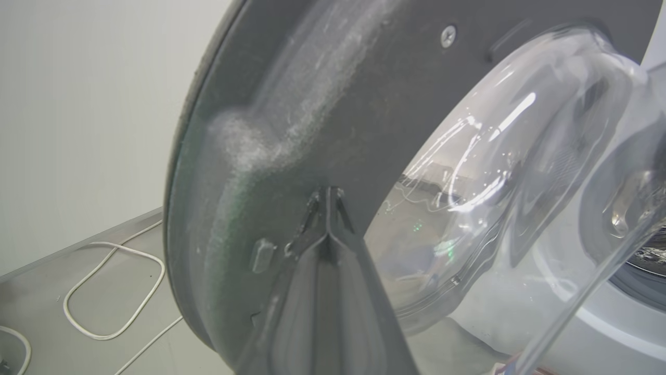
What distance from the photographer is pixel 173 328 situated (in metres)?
0.581

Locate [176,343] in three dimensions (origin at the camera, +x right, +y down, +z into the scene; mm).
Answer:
(-344, 365, 556)

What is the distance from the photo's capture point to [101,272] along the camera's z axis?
0.677 m

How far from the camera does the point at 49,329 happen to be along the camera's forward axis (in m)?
0.533

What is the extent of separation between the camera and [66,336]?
0.531m

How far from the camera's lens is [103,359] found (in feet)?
1.664

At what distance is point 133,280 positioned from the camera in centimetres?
66.9

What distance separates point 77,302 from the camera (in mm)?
596

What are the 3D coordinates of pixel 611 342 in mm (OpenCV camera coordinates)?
(483, 282, 405)

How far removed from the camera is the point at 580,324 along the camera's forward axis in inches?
16.87
